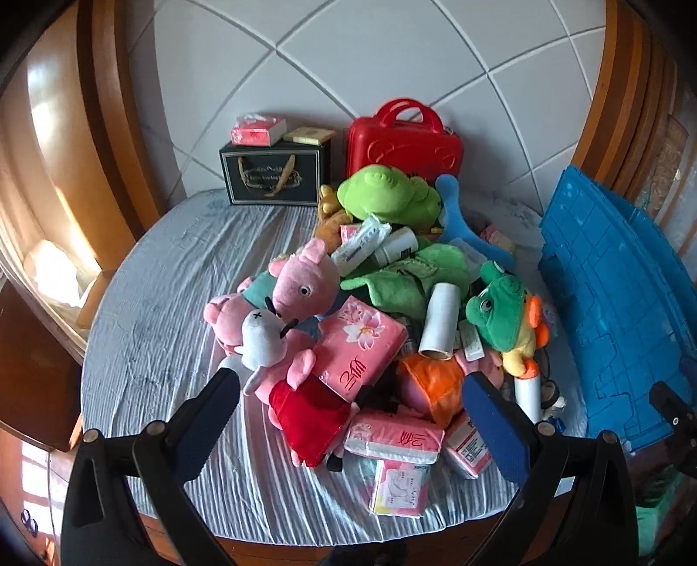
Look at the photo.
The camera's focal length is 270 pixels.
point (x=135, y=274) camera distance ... 45 centimeters
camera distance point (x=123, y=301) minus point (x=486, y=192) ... -27 centimeters
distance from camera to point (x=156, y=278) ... 45 centimeters
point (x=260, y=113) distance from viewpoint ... 53 centimeters
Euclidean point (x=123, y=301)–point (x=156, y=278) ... 9 centimeters
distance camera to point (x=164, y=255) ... 49 centimeters
